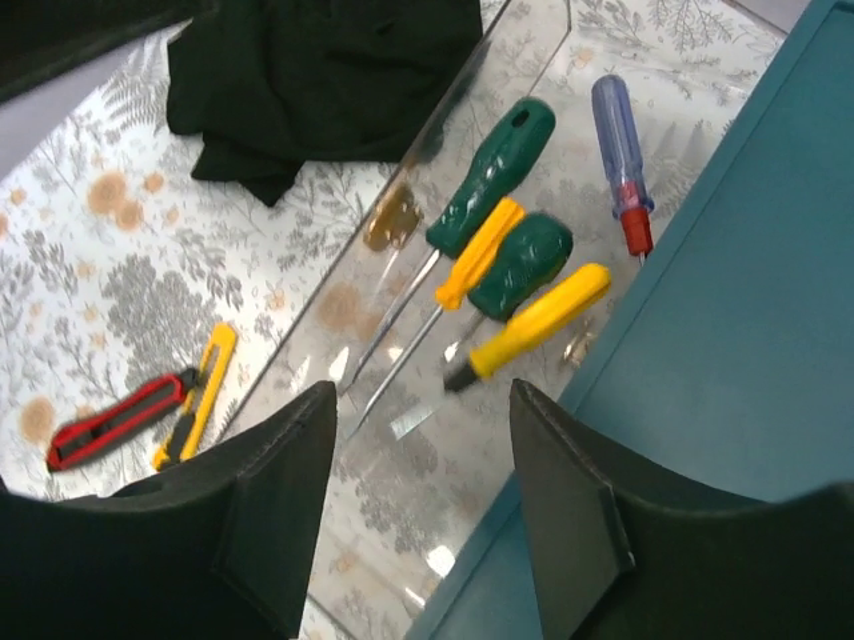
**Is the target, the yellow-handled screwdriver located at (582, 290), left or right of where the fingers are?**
Right

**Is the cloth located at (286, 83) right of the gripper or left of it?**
Left

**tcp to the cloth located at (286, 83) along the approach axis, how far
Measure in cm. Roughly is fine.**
Around 35 centimeters

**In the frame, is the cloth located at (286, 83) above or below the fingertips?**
Above

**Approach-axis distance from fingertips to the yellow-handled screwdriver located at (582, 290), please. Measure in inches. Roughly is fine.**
Around 4 inches

